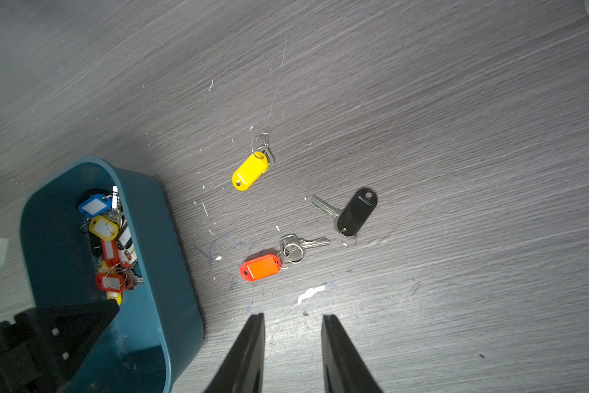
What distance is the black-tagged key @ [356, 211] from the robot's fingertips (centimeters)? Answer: 13.9
